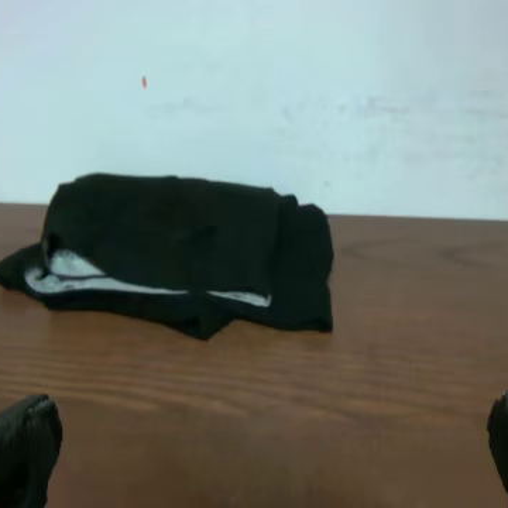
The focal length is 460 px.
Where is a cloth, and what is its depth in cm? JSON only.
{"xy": [184, 253], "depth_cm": 45.4}
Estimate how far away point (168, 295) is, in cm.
40.3
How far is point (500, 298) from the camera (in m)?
0.457
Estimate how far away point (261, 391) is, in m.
0.343
